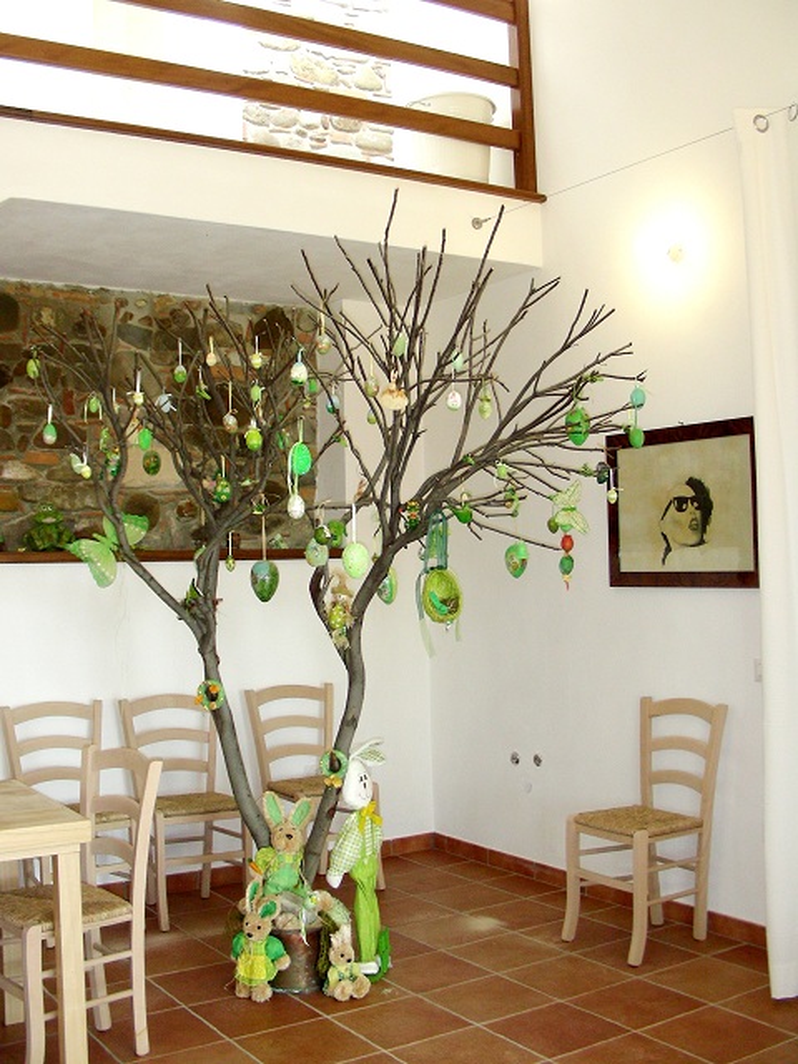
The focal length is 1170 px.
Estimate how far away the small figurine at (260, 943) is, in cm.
395.6
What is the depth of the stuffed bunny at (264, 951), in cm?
395.6
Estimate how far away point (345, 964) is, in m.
3.865
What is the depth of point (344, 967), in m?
3.865
